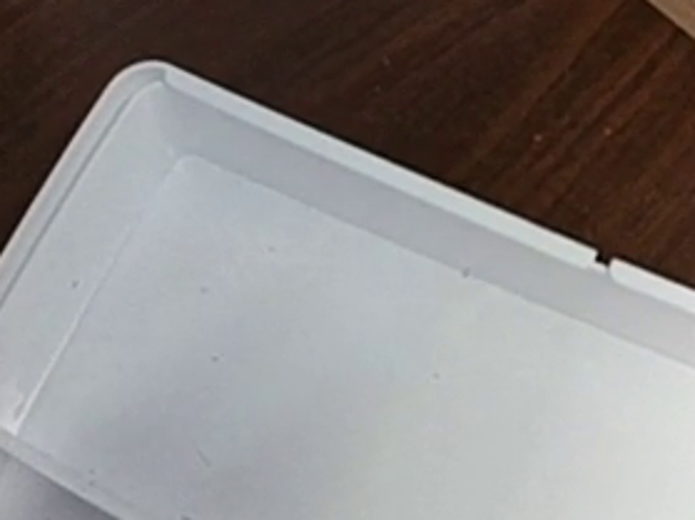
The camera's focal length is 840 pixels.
How far is the spot at column 148, row 123 from me, looking through this camera? Use a full sentence. From where the picture was taken, the spot at column 148, row 123 is about 9.0 inches away.
How far is the spot at column 217, row 153 from me, looking through this camera? Use a full sentence. From where the picture was taken, the spot at column 217, row 153 is about 9.4 inches away.
How far is the spot at column 130, row 13 from me, looking through this camera? Use a full sentence. From where the picture was taken, the spot at column 130, row 13 is about 11.0 inches away.
How far is the spot at column 78, row 205 from me, looking through this camera? Use a full sentence. From where the picture was taken, the spot at column 78, row 205 is about 8.4 inches away.
How far is the spot at column 504, row 426 from me, looking through this camera? Use a full sentence. From where the picture was taken, the spot at column 504, row 426 is about 8.5 inches away.
